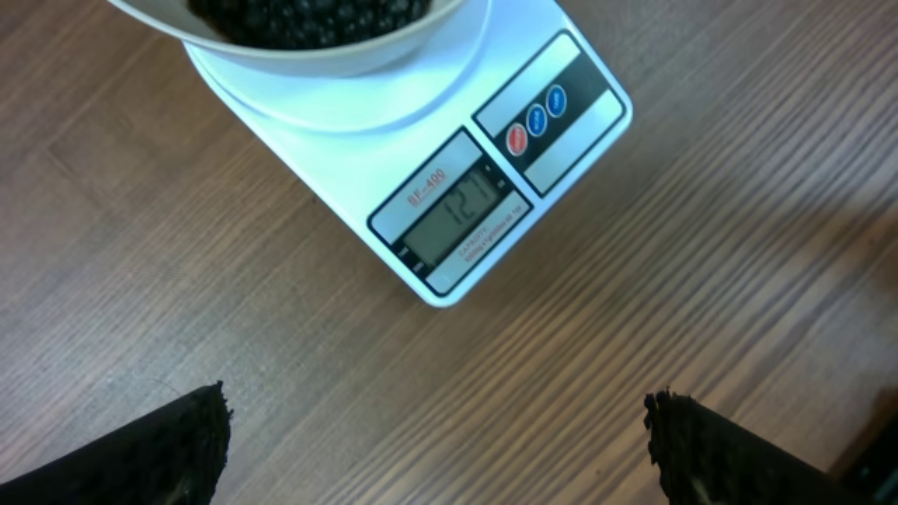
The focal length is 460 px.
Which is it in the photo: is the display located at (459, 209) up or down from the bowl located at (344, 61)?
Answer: down
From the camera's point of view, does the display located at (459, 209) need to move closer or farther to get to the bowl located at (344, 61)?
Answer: closer
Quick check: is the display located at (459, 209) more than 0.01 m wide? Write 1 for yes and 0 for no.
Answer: 1
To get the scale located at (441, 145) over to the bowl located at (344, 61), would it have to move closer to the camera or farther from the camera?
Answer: closer
